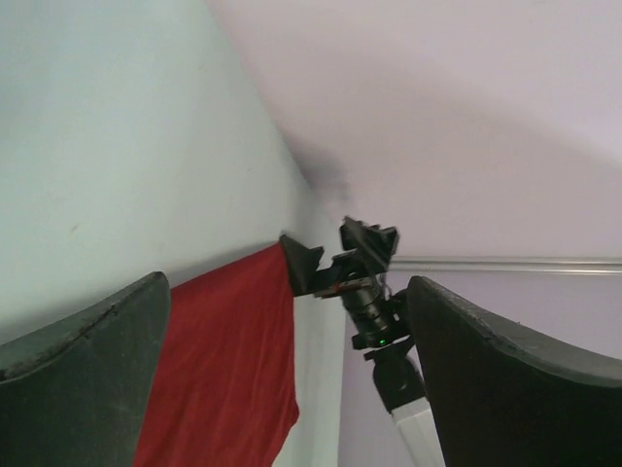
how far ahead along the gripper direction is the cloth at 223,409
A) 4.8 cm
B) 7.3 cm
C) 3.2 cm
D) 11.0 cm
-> C)
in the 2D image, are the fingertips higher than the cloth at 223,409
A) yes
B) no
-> A)
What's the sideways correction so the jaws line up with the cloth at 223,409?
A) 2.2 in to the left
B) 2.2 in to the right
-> A)
